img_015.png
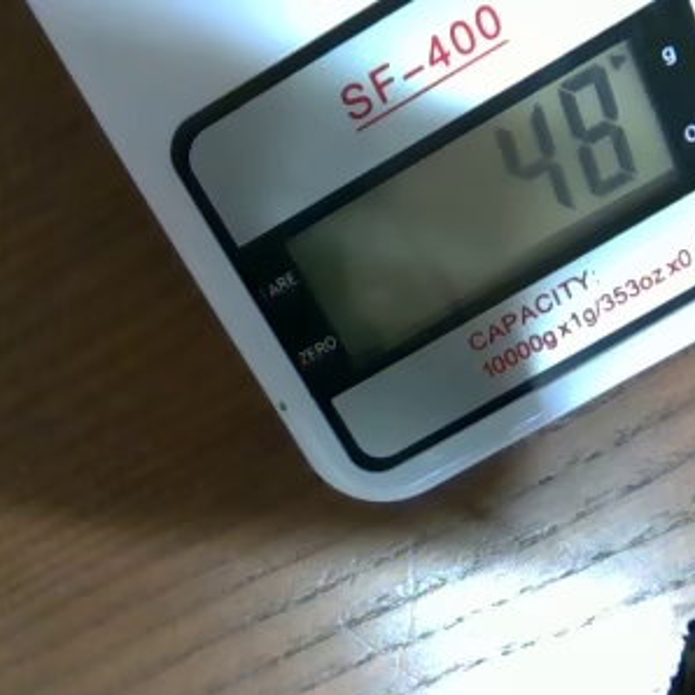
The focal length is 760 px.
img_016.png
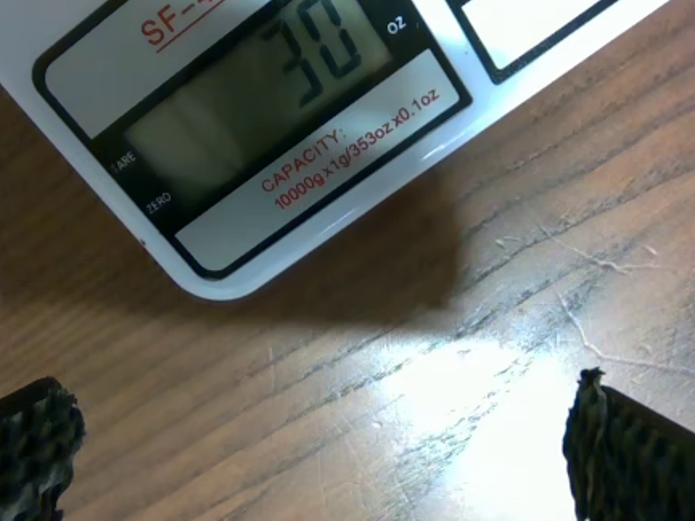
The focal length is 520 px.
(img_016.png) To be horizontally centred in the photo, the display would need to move right.
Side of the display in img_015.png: right.
